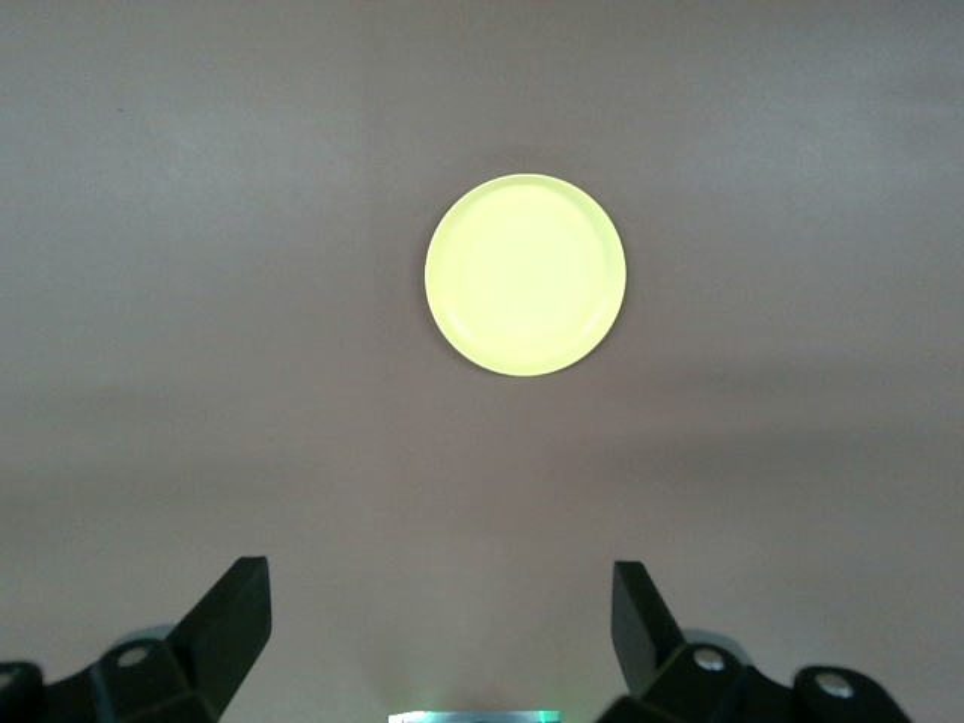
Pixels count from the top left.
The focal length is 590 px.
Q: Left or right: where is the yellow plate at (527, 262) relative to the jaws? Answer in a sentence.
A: The lateral correction needed for the yellow plate at (527, 262) is to the right.
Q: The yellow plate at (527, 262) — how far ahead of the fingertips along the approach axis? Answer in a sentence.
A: In the pointing direction, the distance still to close between the jaws and the yellow plate at (527, 262) is 0.393m.
